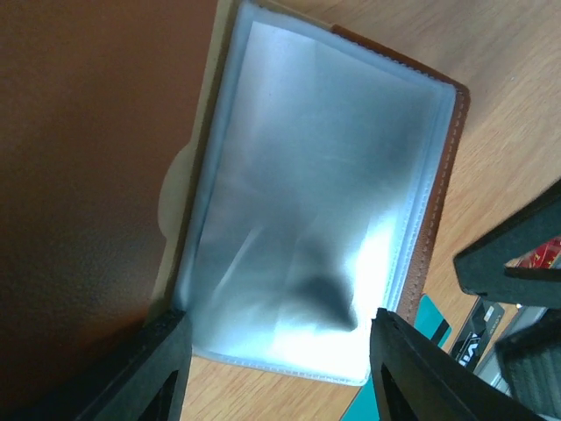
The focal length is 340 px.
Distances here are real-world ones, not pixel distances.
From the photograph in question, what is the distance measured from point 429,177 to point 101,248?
0.308 ft

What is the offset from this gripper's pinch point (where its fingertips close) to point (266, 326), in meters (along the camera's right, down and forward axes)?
(-0.004, 0.001, 0.006)

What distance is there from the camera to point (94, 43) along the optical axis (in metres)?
0.07

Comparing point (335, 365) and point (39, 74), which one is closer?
point (39, 74)

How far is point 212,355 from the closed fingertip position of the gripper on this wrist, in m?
0.02

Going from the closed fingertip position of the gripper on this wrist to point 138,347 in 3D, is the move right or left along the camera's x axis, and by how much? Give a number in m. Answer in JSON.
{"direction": "left", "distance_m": 0.030}

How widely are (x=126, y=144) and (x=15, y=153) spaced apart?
0.072 feet

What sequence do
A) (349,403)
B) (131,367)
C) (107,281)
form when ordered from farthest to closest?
1. (349,403)
2. (107,281)
3. (131,367)

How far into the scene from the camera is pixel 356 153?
0.318 ft

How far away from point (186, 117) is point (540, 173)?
239mm

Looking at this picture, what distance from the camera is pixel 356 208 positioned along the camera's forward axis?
9.9 cm

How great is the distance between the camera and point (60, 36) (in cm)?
7.0

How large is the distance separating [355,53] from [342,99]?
0.51 inches

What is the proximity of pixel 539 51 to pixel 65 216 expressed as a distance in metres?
0.23

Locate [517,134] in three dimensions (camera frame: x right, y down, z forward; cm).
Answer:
(13.5, -4.1, 19.1)

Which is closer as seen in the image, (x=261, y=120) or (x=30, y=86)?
(x=30, y=86)

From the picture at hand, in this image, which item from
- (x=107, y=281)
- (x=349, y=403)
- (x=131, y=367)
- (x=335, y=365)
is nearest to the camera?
(x=131, y=367)

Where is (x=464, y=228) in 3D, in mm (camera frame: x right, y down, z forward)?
(102, 11, 186)

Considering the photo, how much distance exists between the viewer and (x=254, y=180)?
0.306ft

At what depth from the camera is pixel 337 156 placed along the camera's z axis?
0.10 metres

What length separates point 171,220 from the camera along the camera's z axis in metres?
0.09

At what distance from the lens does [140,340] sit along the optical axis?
74mm

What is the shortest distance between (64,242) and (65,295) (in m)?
0.01

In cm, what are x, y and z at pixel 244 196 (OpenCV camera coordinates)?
(-0.9, -0.3, 9.4)

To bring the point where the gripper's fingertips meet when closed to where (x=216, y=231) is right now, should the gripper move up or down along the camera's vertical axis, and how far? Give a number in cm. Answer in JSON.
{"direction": "up", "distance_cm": 2.7}

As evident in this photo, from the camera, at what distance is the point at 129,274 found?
0.297 feet

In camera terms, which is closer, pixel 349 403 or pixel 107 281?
pixel 107 281
